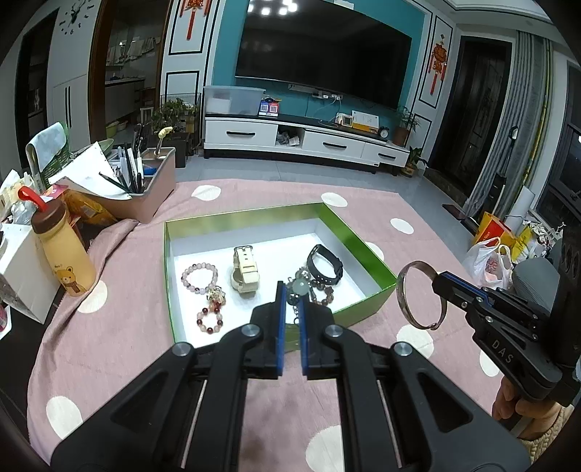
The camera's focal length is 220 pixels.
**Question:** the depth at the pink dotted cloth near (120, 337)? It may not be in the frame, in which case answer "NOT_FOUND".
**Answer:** 19.9 centimetres

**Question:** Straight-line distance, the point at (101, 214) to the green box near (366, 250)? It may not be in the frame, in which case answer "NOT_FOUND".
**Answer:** 47.1 centimetres

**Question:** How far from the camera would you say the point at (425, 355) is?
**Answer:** 25.1 centimetres

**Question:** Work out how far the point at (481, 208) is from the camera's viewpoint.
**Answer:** 165.7 centimetres

